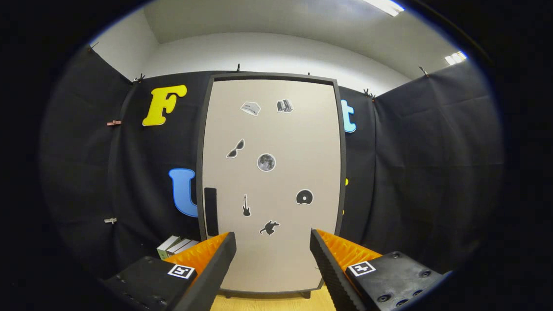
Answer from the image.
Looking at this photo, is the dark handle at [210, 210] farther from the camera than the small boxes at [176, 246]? No.
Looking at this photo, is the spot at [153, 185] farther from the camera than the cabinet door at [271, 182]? Yes.
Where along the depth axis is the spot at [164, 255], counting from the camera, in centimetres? 38.2
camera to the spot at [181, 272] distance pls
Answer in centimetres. 5.4
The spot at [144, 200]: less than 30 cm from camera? No.
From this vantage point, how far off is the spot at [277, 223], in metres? 0.362
